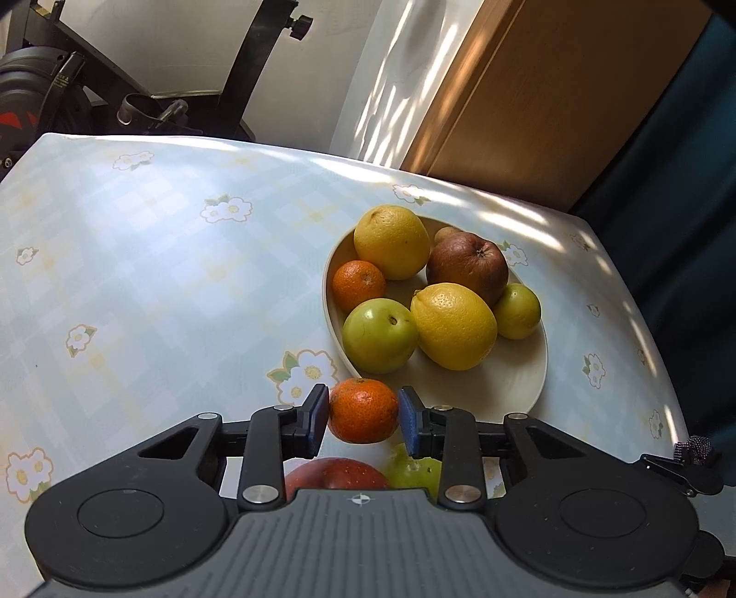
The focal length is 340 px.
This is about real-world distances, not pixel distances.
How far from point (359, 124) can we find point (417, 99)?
317 millimetres

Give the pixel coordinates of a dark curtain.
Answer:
(680, 184)

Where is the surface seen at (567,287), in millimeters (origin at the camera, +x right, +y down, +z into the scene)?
(257, -30, 377)

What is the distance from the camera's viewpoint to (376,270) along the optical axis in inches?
9.42

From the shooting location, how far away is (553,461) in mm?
66

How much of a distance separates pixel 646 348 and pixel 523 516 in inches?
20.15

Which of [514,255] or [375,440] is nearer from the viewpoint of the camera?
[375,440]

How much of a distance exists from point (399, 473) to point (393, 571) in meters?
0.135

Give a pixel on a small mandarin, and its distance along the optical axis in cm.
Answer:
(363, 410), 14.5 cm

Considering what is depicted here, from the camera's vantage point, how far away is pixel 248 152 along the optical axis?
1.078ft

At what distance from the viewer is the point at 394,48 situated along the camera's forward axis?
549 millimetres

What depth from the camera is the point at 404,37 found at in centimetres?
50.4

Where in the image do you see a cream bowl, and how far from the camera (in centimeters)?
[501, 386], 25.6 centimeters

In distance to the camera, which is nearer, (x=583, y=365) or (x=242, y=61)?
(x=583, y=365)

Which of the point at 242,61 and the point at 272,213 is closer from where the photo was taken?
the point at 272,213

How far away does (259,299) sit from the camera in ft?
0.781

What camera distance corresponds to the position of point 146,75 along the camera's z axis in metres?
0.646

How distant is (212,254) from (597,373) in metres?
0.398

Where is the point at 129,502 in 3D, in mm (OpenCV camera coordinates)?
(-46, 38, 49)

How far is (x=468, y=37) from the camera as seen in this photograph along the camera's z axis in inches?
12.26
